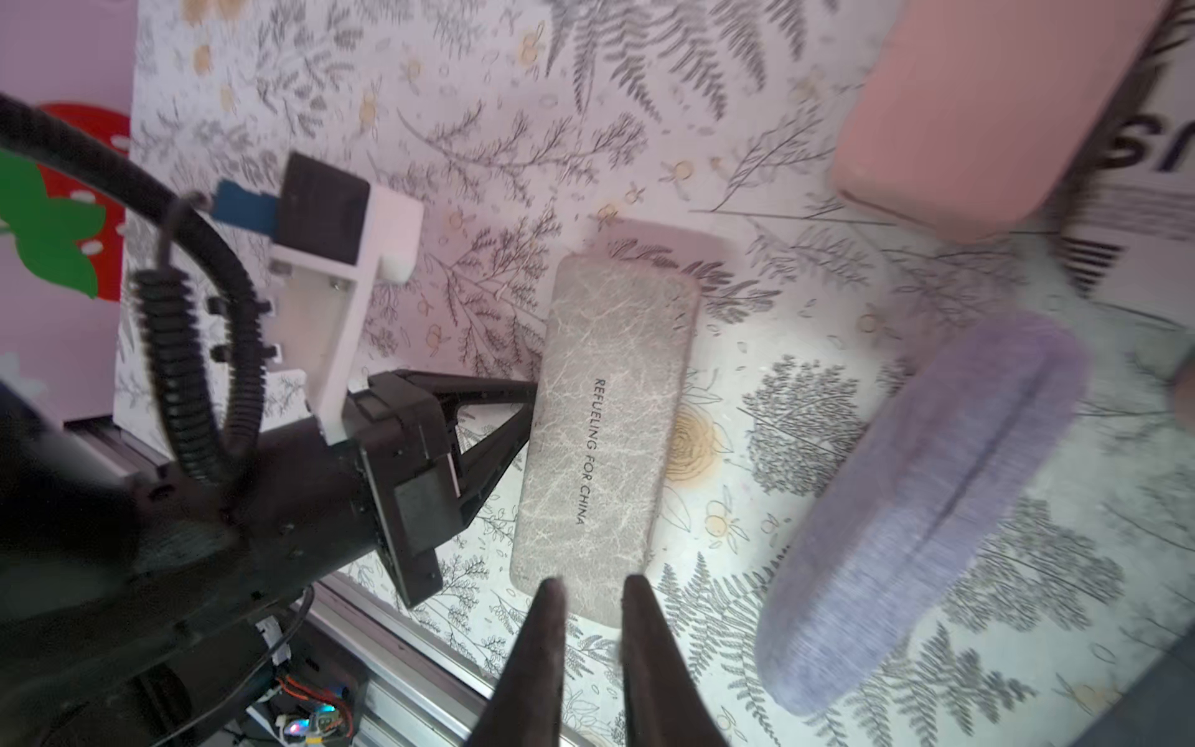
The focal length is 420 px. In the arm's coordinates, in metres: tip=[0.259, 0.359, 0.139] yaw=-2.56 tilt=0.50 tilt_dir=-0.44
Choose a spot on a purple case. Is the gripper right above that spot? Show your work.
Purple case: pixel (924, 503)
Going straight down, the gripper lands at: (654, 482)
Gap right in the image: about 0.102 m
Gap up in the image: about 0.002 m
Image right, in the arm's axes = (cos(yaw), sin(yaw)) = (cos(-2.56), sin(-2.56)) = (-0.836, -0.549)
Image up, in the arm's axes = (-sin(yaw), cos(yaw)) = (0.549, -0.836)
Move = gap right * image right + gap up * image up = 0.102 * (-0.836, -0.549) + 0.002 * (0.549, -0.836) = (-0.084, -0.058) m
Target = tip + move = (0.259, 0.359) + (-0.084, -0.058) = (0.175, 0.301) m
Distance to move = sqrt((-0.084)^2 + (-0.058)^2) = 0.102 m
Lined up (within 0.02 m)? 0.102 >= 0.02, so no
